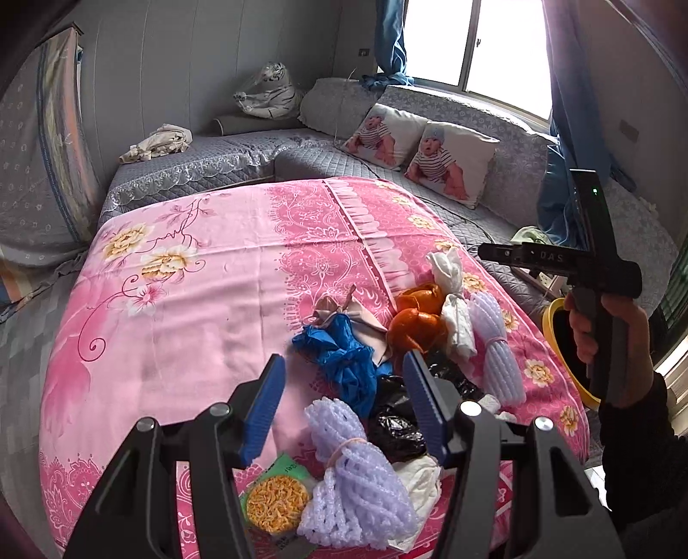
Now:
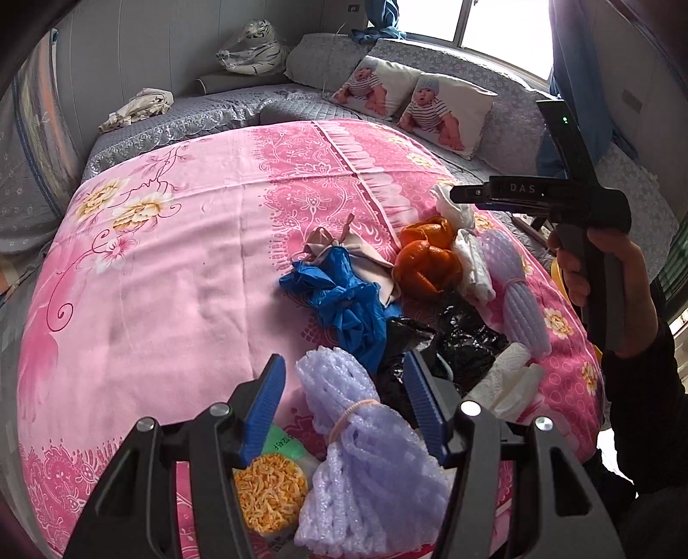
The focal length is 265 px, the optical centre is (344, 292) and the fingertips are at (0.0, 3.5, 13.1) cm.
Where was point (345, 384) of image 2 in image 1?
[340, 426]
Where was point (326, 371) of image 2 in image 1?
[327, 416]
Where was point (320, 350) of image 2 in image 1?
[323, 400]
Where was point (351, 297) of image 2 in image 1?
[350, 358]
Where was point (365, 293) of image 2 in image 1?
[361, 355]
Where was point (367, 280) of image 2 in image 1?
[364, 343]
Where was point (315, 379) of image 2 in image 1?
[318, 421]
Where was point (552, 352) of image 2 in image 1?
[529, 400]
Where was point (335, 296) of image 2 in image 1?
[337, 357]
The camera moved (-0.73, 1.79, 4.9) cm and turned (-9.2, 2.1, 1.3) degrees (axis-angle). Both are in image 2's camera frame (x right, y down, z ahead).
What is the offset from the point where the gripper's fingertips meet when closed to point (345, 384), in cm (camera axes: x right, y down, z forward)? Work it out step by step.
In image 1: (340, 426)
Lens distortion: too large to triangulate
Depth ≈ 13.1 cm
Right of the camera ≈ 0.1 cm
Down from the camera ≈ 4.7 cm
From the fingertips = (right, down, depth) − fingertips = (0.1, 4.7, 13.1) − (0.0, 3.5, 13.1) = (0.1, 1.2, 0.0) cm
Would the fingertips close on that exact spot? maybe
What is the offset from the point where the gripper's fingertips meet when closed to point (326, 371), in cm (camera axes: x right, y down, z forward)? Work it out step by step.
In image 1: (327, 416)
Lens distortion: small
Corrected for the turn = (327, 416) rotated by (9.2, -2.1, -1.3) degrees = (321, 368)
Shift in x = 321 − 326 = -5 px, too small to triangulate
Depth ≈ 13.6 cm
Right of the camera = (x − centre x) × depth ÷ focal length = (326 − 344) × 13.6 ÷ 265 = -0.9 cm
Down from the camera = (y − centre y) × depth ÷ focal length = (371 − 292) × 13.6 ÷ 265 = 4.1 cm
From the fingertips = (right, down, depth) − fingertips = (-0.9, 4.1, 13.6) − (0.0, 3.5, 13.1) = (-0.9, 0.6, 0.5) cm
Would the fingertips close on that exact spot? yes
